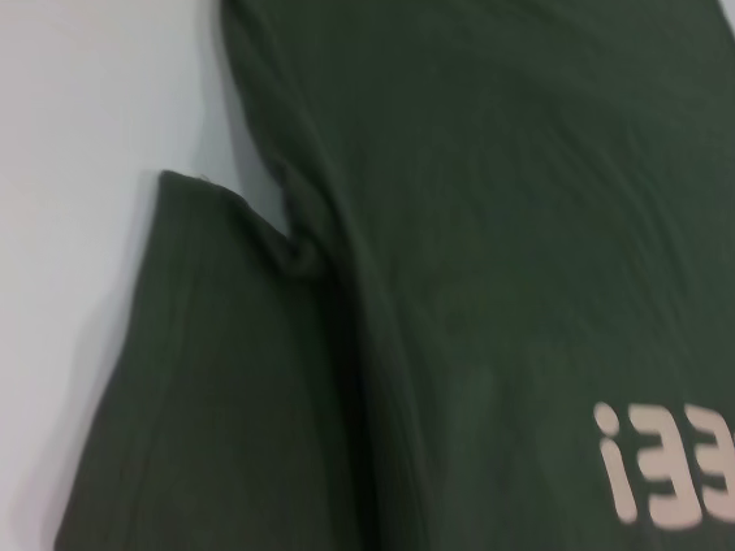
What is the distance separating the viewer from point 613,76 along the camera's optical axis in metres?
0.551

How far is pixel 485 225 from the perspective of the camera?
39.3cm

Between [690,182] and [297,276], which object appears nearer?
[297,276]

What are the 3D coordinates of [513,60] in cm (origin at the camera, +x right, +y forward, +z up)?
(8.9, 48.5, 13.1)

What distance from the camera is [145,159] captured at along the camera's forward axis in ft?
0.988

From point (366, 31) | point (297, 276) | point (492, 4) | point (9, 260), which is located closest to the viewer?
point (9, 260)

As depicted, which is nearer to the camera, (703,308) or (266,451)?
(266,451)

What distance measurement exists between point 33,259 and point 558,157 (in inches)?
11.94

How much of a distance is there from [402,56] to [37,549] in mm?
303

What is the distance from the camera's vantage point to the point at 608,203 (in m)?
0.462

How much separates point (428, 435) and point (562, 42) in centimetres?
33.9

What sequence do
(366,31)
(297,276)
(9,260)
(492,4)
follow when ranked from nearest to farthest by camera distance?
(9,260)
(297,276)
(366,31)
(492,4)

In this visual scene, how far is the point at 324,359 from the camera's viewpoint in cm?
30.2

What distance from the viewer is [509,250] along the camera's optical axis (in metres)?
0.393

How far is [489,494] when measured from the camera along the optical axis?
0.309 meters

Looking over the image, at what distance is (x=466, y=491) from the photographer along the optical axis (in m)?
0.300

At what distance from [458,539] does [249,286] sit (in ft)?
0.395

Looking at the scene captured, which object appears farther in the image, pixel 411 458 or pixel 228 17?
pixel 228 17

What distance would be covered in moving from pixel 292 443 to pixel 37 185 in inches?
4.91

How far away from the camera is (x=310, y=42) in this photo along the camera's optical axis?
38.8 centimetres

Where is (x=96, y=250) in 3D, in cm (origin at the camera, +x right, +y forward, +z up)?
(-9.2, 27.2, 0.9)

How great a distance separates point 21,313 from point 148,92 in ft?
0.370

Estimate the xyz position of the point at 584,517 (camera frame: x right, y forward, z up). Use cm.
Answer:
(8.9, 32.8, -10.0)
